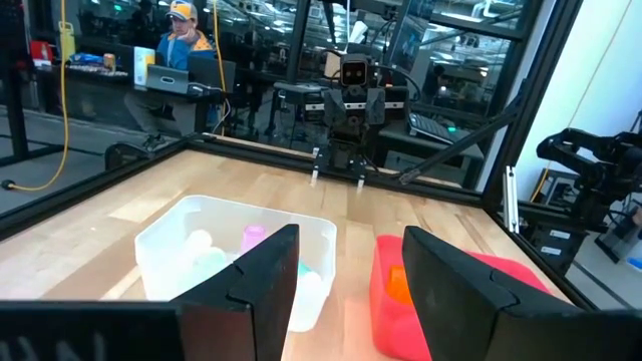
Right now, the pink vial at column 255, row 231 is 0.301 meters from the gripper tips.
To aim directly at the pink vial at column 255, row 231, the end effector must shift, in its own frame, down.
